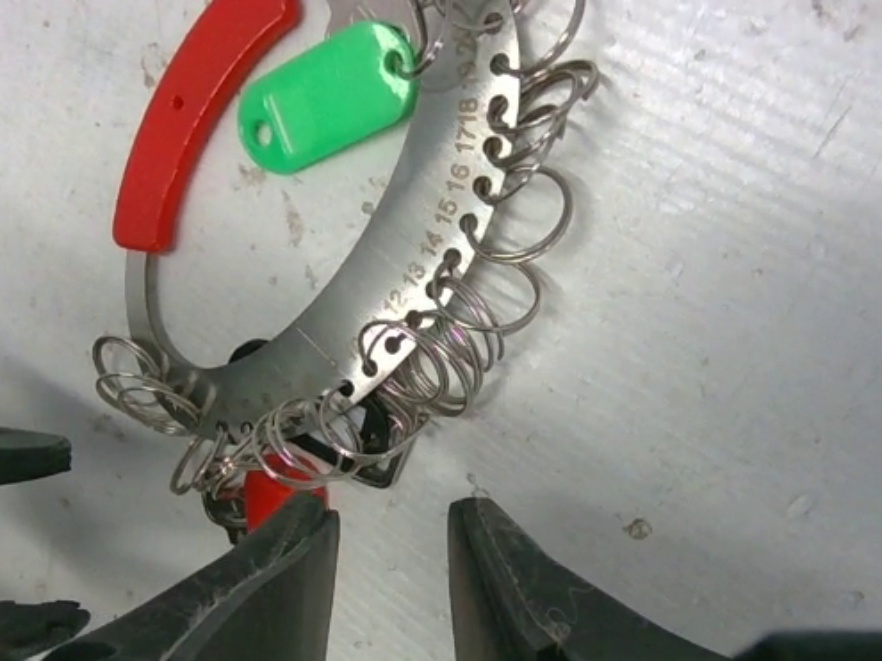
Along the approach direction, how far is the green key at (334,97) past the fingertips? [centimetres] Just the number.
8

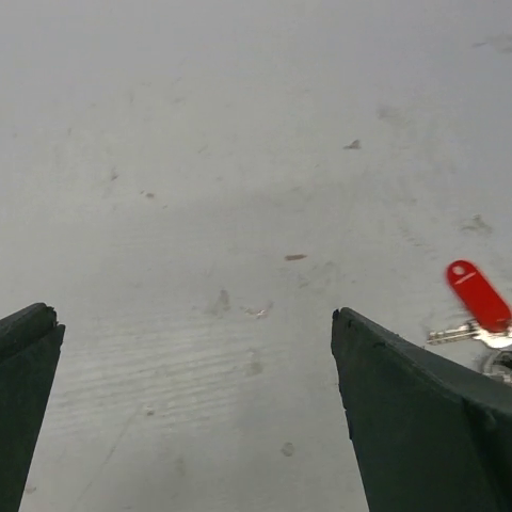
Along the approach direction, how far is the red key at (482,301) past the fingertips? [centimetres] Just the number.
8

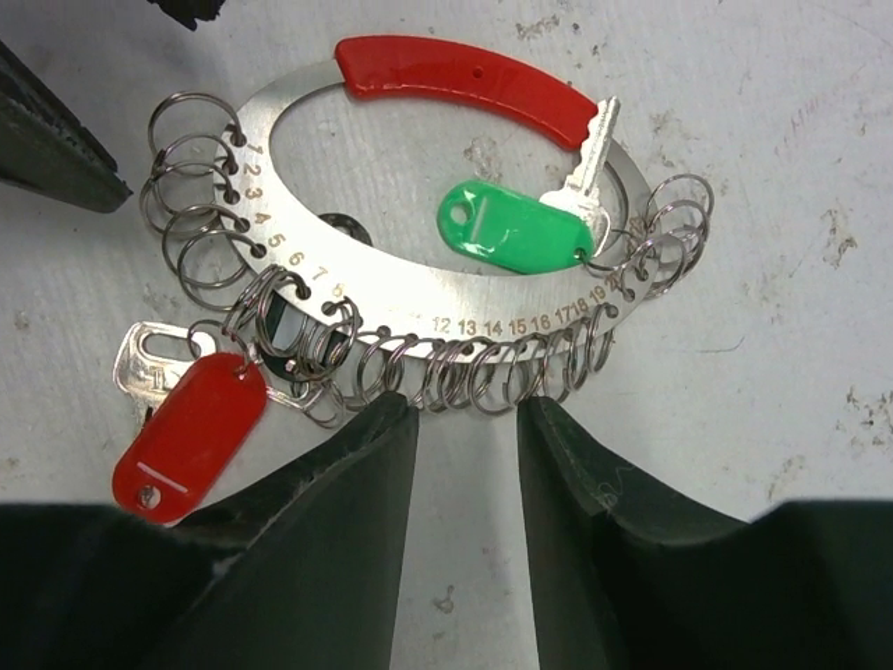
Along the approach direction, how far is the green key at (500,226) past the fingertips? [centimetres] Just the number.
6

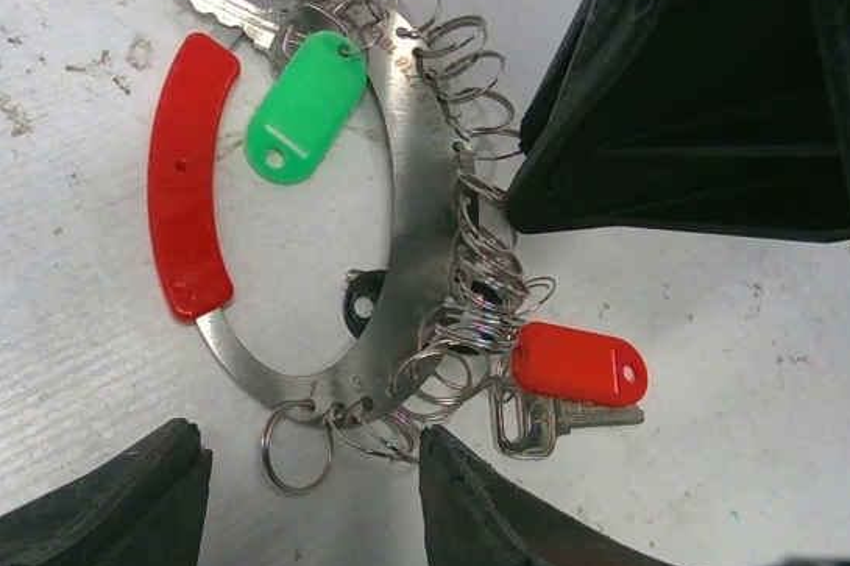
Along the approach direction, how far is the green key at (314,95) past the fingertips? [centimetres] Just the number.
9

